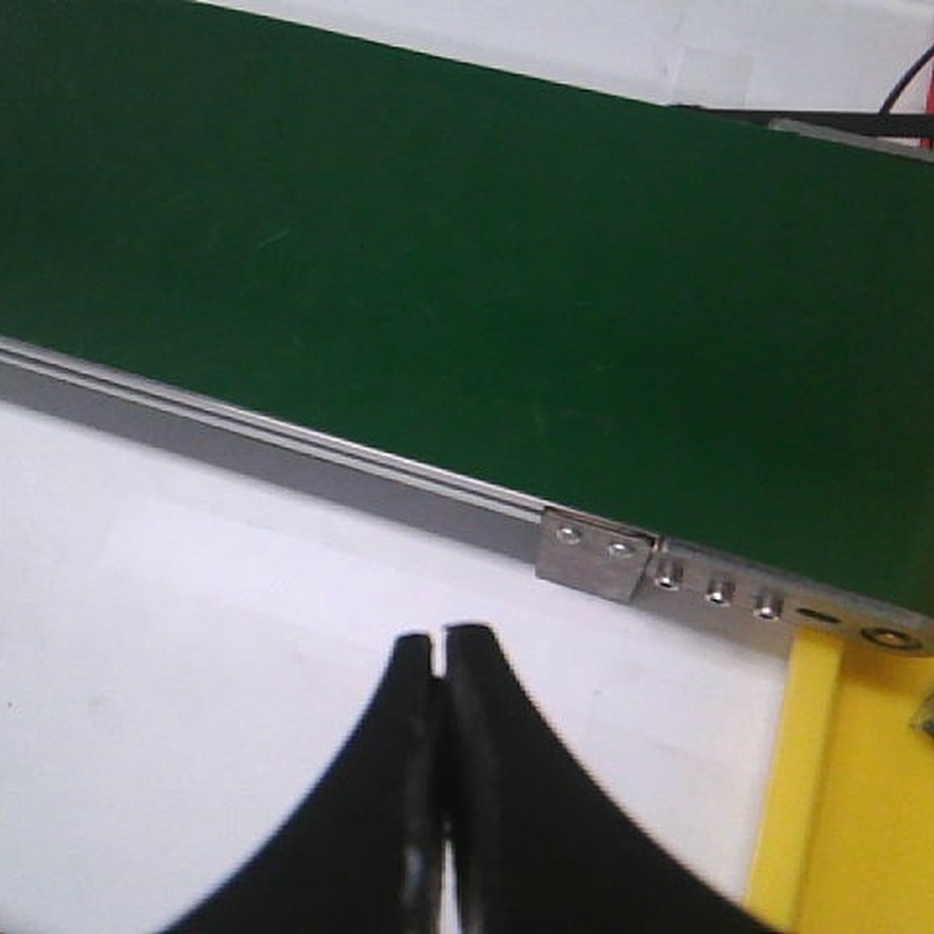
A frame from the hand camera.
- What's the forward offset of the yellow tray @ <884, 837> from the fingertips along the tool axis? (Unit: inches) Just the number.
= 5.6
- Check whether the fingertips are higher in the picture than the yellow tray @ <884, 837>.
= yes
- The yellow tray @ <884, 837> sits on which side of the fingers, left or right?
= right
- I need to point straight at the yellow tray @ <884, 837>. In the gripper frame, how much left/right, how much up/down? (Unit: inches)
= right 5.4 and down 5.9
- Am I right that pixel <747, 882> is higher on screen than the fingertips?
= no
